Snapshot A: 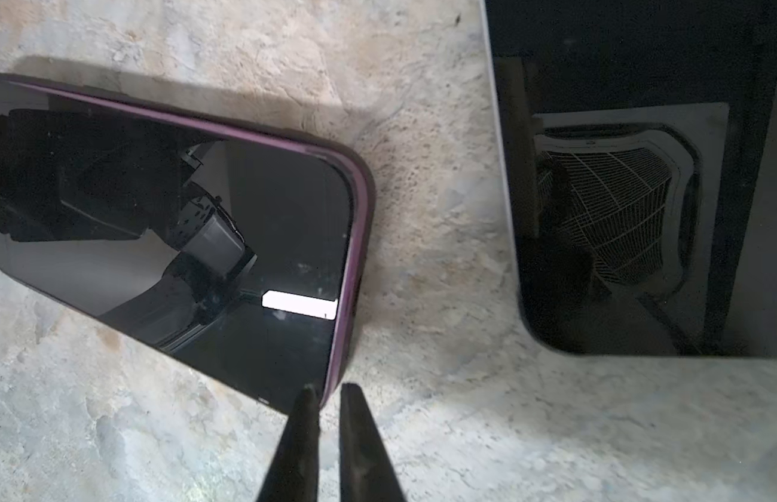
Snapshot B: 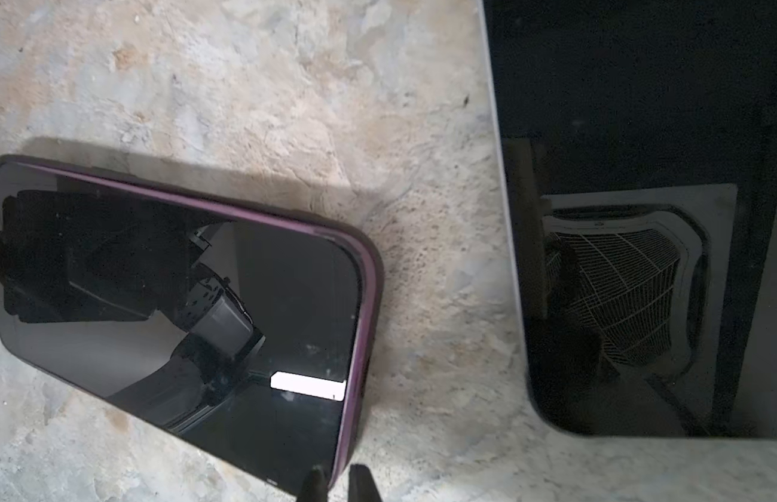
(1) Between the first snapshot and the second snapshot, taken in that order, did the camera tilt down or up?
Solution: up
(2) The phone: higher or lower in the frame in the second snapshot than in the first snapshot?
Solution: lower
